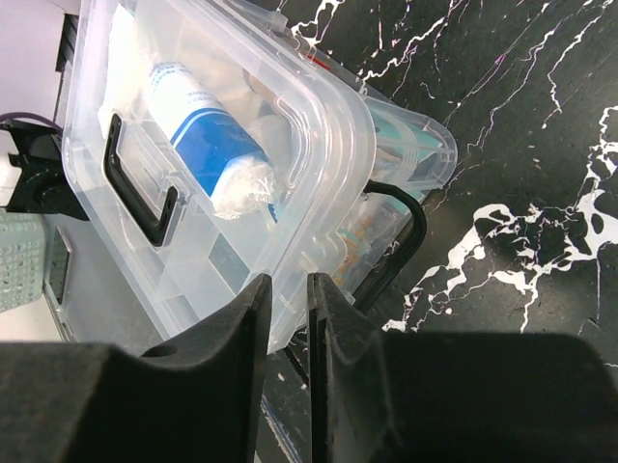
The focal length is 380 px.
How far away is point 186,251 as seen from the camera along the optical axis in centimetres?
19.4

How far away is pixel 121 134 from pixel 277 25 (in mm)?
162

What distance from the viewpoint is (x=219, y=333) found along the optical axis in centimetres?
8.2

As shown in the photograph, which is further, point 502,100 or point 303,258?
point 502,100

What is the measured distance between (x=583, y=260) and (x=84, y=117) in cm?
32.0

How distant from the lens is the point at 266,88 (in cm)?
14.5

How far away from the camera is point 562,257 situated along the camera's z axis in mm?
199

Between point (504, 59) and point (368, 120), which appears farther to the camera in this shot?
point (504, 59)

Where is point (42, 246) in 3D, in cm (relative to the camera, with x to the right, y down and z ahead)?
(-54.1, 2.3, 76.2)

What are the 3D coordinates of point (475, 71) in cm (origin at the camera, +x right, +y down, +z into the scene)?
(9.5, -9.3, 21.5)

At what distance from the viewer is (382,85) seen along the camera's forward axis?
253mm

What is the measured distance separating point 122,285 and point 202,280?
17.14 inches

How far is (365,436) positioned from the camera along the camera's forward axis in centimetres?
4.6

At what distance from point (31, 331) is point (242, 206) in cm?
87.9

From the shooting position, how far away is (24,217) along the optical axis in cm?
72.9

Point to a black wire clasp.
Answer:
(410, 231)

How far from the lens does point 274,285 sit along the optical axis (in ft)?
0.51
